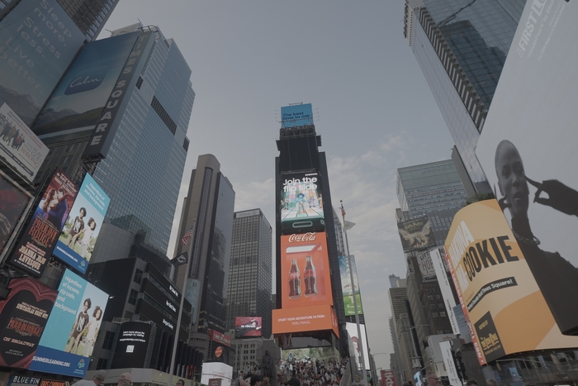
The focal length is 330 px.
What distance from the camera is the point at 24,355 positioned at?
90.2ft

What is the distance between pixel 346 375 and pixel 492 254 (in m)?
16.5

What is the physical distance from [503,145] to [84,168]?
41485mm

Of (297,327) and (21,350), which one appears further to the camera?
(297,327)

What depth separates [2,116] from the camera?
27.1m

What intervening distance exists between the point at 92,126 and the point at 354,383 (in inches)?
1503

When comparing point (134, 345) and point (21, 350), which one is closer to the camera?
point (21, 350)

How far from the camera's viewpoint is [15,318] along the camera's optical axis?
27.0 m

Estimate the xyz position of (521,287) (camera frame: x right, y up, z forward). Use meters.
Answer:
(18.93, -7.66, 26.69)

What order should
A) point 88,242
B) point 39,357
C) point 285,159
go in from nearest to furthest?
point 39,357 < point 88,242 < point 285,159

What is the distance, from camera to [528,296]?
2622 cm

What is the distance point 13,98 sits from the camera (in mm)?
36562

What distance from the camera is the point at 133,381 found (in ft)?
165

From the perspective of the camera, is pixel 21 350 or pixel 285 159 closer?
pixel 21 350

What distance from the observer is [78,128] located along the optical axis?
3881 centimetres

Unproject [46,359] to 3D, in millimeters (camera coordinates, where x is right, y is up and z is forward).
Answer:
(-23638, -16188, 31969)

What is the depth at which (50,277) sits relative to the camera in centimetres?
3878

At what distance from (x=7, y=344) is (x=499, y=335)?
4051cm

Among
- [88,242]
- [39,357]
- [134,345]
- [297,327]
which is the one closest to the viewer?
[39,357]

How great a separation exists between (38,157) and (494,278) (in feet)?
141

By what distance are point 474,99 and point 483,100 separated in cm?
173

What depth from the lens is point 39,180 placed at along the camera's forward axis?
5041 centimetres

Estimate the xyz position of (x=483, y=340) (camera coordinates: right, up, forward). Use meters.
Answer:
(19.21, -14.60, 32.38)
